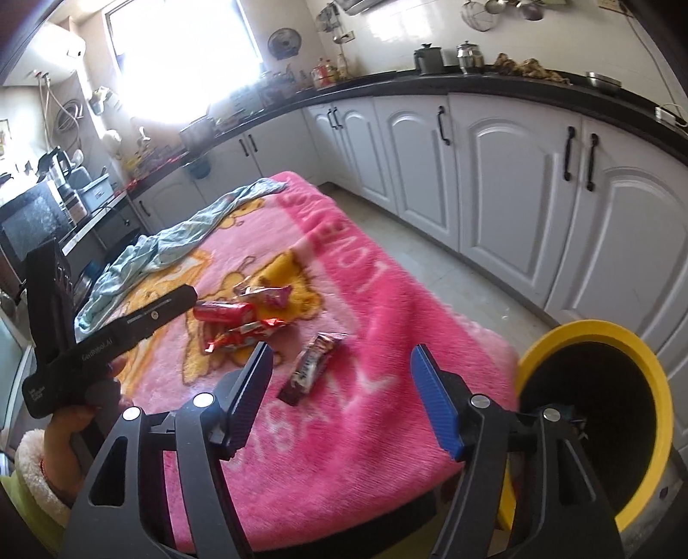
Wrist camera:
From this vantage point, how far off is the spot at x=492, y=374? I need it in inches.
7.1
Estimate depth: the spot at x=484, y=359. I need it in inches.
7.5
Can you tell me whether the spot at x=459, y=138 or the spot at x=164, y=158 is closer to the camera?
spot at x=459, y=138
